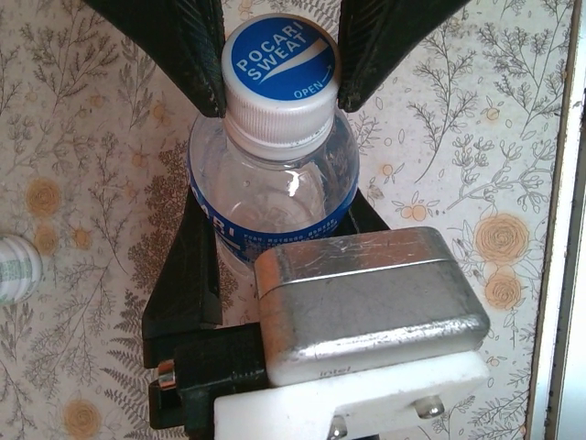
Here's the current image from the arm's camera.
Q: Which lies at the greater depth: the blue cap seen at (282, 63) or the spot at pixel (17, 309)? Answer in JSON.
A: {"estimate": "spot at pixel (17, 309)"}
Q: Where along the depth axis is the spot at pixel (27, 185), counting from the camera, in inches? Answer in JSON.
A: {"estimate_in": 13.3}
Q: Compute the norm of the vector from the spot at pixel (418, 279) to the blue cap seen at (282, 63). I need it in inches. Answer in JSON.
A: {"estimate_in": 2.3}
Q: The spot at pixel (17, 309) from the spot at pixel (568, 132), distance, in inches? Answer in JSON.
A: {"estimate_in": 19.9}
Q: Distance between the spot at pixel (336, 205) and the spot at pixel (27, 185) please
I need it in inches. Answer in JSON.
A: {"estimate_in": 13.7}
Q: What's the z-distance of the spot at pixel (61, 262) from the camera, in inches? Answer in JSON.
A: {"estimate_in": 13.2}
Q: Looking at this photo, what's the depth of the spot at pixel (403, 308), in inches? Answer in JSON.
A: {"estimate_in": 2.4}
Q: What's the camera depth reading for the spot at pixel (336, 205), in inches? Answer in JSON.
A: {"estimate_in": 4.6}
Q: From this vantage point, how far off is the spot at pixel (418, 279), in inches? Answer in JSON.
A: {"estimate_in": 2.6}
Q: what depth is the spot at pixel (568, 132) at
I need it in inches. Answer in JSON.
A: {"estimate_in": 10.3}
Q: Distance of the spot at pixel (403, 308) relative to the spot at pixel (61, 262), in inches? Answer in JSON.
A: {"estimate_in": 14.3}
